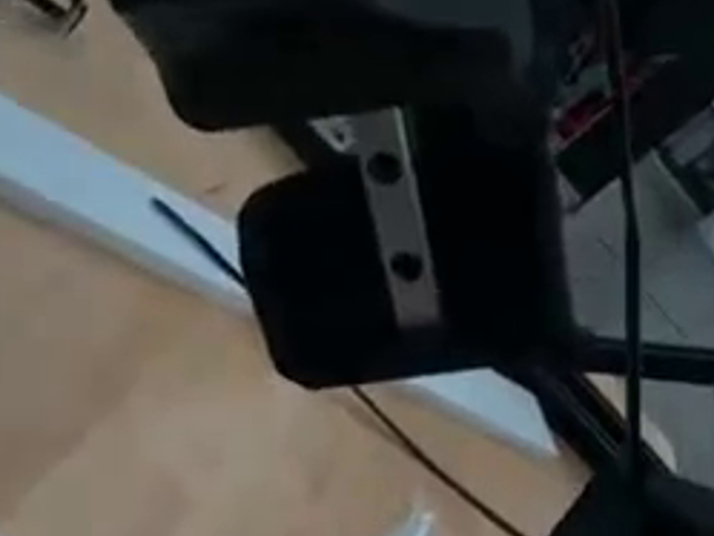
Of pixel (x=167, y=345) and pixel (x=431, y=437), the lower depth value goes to pixel (x=167, y=345).
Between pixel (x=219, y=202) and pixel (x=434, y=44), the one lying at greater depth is pixel (x=219, y=202).
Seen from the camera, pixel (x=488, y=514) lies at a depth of 19 inches.
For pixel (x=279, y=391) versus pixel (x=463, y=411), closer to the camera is pixel (x=279, y=391).
